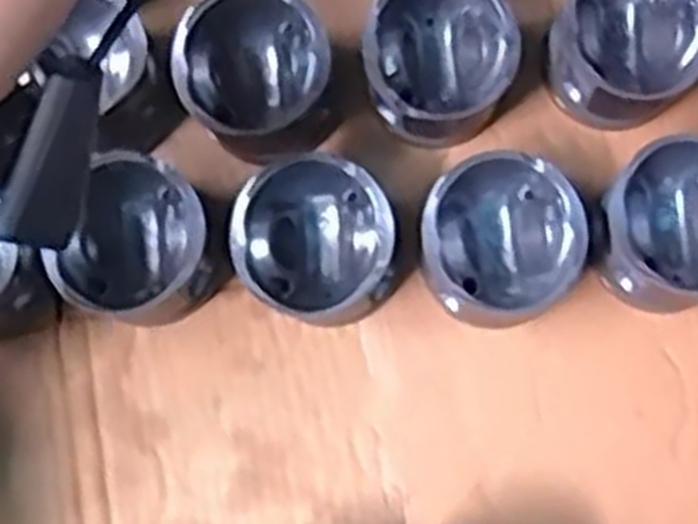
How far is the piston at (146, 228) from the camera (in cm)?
59.5
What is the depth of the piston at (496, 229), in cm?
58.4
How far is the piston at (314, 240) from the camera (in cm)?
58.9
